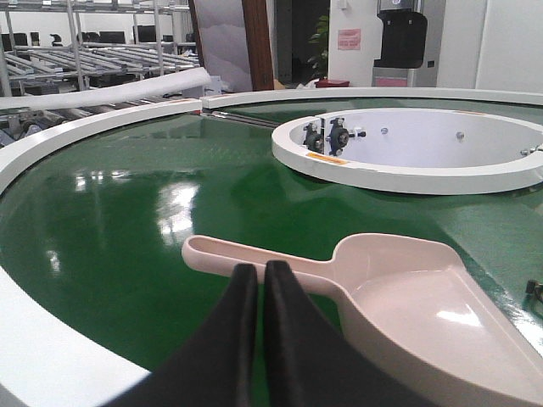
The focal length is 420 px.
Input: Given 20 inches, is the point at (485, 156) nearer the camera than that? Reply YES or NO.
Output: NO
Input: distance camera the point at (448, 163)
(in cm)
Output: about 113.1 centimetres
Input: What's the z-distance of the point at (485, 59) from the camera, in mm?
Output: about 3386 millimetres
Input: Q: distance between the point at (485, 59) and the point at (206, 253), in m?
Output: about 3.742 metres
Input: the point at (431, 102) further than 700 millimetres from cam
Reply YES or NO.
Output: YES
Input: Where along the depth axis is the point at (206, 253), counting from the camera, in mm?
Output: about 315 millimetres
